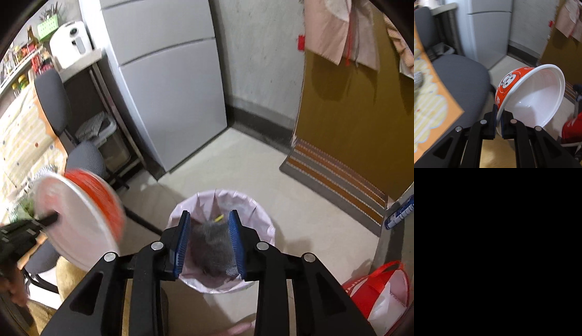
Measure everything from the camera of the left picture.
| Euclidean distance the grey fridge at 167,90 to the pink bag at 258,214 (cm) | 59.5 |
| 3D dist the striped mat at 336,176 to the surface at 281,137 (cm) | 40.2 |
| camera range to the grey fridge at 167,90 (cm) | 59.9 |
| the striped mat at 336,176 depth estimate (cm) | 66.4 |
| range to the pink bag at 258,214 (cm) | 37.9 |
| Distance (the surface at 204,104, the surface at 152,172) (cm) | 49.2 |
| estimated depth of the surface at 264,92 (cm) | 74.0 |
